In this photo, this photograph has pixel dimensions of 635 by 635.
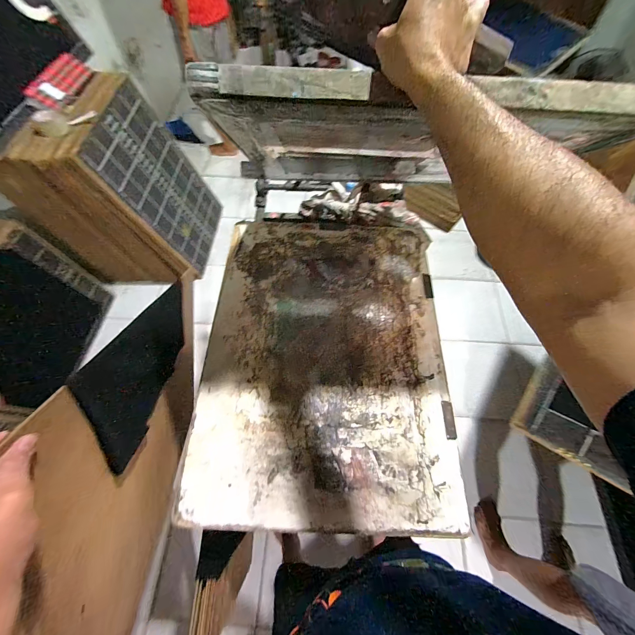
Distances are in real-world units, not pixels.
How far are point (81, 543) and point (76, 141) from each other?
1.300 m

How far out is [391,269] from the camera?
32.47 inches

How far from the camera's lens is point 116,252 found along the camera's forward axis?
1453mm

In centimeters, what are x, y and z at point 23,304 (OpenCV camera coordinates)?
(-130.8, -6.0, 123.6)

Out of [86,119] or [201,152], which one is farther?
[201,152]

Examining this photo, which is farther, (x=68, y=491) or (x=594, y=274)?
(x=68, y=491)

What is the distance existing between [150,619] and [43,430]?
52.72 inches

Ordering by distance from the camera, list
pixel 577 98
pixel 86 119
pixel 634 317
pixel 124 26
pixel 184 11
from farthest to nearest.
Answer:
pixel 124 26 > pixel 184 11 > pixel 86 119 > pixel 577 98 > pixel 634 317

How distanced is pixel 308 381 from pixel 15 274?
1.421m

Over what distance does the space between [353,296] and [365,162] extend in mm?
401

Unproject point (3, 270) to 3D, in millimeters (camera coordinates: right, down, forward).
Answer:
(-1307, -194, 1157)

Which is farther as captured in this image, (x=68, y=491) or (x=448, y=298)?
(x=448, y=298)

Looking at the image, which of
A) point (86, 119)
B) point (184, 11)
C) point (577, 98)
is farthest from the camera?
point (184, 11)

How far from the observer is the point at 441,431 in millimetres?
638

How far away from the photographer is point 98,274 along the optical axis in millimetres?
1548

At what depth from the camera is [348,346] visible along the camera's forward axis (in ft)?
2.354

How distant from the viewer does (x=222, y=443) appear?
2.018ft

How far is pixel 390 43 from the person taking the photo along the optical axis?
27.3cm

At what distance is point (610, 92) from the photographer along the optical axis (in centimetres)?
30.4

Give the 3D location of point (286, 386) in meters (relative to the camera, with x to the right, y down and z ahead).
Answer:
(-0.074, 0.167, 0.675)

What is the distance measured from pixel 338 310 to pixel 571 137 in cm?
52.9

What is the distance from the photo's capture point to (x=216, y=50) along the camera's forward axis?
161.4cm

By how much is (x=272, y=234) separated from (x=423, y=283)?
0.483 m
